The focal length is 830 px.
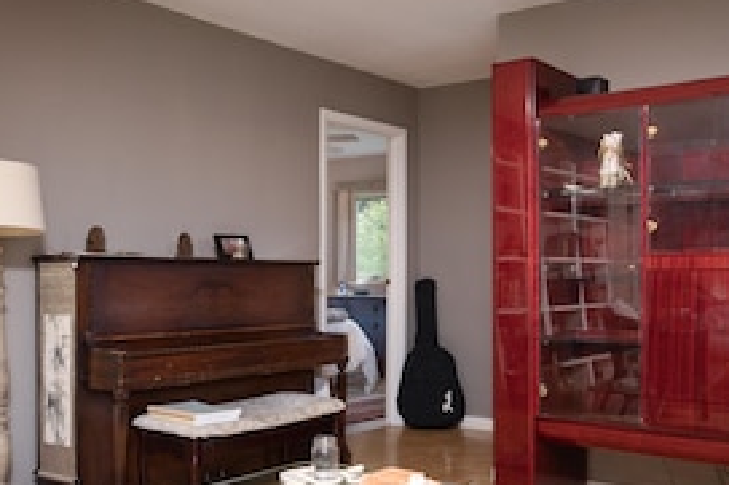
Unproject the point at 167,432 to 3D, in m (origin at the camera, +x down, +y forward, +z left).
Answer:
(0.79, 3.35, 0.82)

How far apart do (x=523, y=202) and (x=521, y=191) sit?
47mm

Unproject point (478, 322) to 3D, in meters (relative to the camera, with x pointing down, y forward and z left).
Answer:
(0.56, 5.69, -0.77)

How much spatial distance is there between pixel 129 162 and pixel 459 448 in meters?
2.55

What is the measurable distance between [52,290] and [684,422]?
8.80 ft

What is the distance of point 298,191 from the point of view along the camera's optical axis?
5049mm

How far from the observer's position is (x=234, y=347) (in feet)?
12.4

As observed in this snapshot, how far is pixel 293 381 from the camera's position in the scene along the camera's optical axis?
4.37 metres

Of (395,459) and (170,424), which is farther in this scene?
(395,459)

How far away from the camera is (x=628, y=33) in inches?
156

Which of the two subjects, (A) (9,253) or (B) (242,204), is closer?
(A) (9,253)

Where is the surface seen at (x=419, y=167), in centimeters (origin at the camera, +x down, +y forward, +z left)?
(-52, 604, -38)

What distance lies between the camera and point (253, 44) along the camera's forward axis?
4812 millimetres

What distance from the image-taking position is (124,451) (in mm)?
3312

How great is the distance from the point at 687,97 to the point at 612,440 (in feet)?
4.58

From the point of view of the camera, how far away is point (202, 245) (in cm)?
443

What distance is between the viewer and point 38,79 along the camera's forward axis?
3.70m

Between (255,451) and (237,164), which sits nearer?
(255,451)

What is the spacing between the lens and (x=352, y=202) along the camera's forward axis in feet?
27.9

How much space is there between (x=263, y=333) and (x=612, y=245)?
1.74 m

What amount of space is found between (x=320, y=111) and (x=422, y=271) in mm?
1409
